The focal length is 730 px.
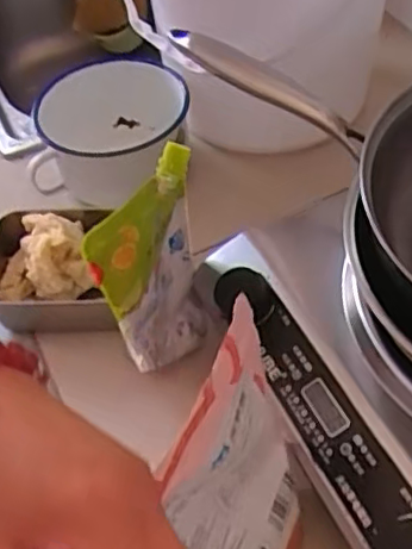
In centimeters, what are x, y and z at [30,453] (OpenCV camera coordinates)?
(-5.8, 5.9, 24.8)

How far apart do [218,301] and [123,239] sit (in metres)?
0.13

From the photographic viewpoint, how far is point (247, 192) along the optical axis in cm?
74.2

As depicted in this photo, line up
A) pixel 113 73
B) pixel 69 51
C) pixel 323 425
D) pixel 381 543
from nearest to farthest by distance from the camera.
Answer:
pixel 381 543, pixel 323 425, pixel 113 73, pixel 69 51

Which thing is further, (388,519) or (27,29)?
(27,29)

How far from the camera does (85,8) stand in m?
1.07

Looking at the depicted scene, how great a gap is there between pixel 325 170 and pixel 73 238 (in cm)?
26.2

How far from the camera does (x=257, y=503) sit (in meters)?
0.45

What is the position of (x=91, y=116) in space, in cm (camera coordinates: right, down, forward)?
(-12.5, -17.3, 80.1)

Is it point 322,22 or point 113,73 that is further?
point 113,73

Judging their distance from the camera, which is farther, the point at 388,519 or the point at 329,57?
the point at 329,57

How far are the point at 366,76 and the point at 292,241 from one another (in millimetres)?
186

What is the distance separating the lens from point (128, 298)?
19.39 inches

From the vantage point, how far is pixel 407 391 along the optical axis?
1.577ft

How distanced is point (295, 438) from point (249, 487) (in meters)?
0.06

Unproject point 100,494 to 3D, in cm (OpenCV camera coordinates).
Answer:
(-3.4, 7.1, 24.1)

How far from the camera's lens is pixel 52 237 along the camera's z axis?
0.61 meters

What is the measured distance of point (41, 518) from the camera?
24.0 cm

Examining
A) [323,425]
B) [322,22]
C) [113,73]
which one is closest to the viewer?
[323,425]

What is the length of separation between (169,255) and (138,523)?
335 mm

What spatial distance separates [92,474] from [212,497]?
0.632 feet

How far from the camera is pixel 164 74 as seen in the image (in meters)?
0.72

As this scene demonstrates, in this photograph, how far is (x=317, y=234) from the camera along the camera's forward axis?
2.019 feet
